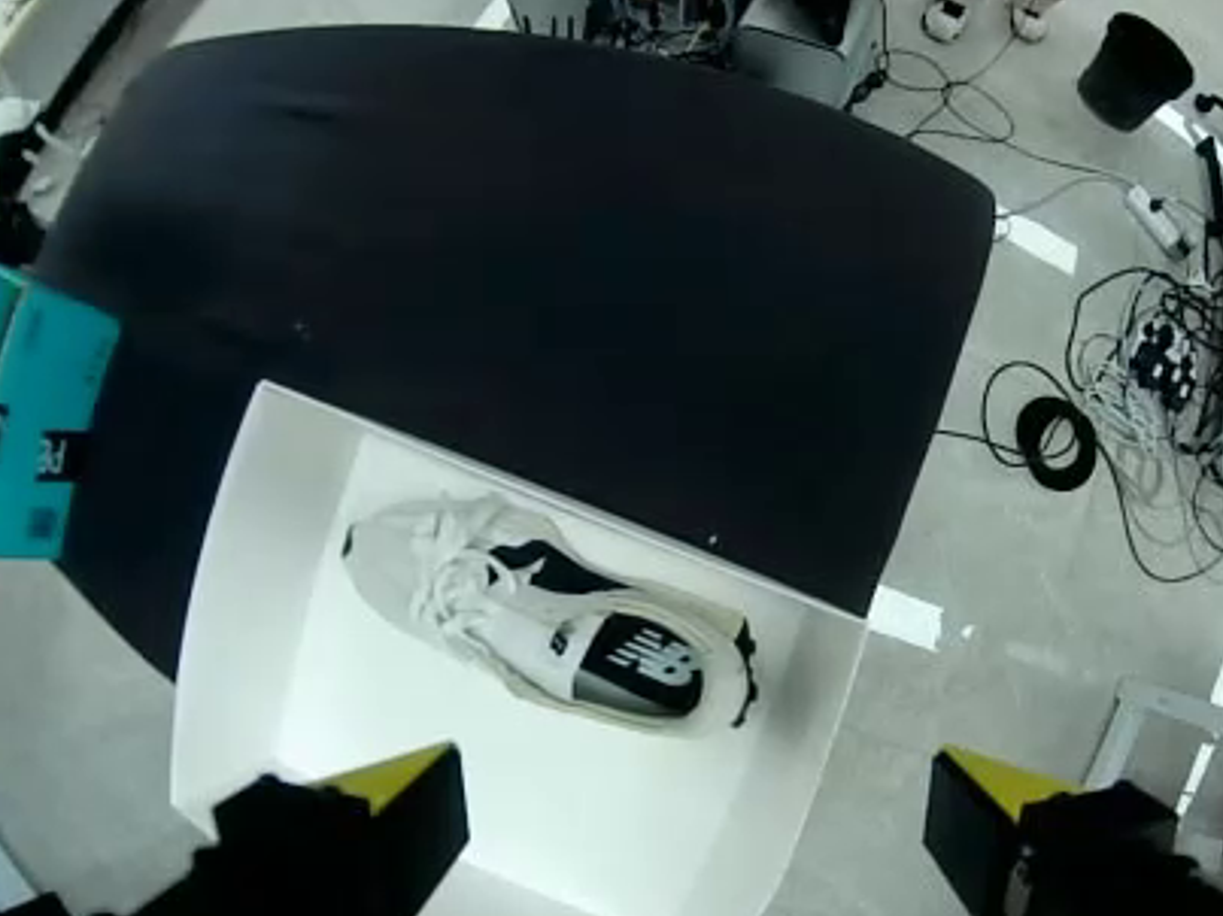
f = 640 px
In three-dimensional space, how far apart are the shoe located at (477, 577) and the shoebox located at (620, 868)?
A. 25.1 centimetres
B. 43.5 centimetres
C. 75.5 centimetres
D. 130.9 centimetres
A. 25.1 centimetres
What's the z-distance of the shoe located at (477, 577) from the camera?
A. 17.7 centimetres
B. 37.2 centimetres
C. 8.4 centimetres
B. 37.2 centimetres
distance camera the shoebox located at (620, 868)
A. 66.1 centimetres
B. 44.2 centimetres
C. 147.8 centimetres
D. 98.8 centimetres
B. 44.2 centimetres
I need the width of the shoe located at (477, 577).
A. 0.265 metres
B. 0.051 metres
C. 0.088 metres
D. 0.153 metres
C. 0.088 metres
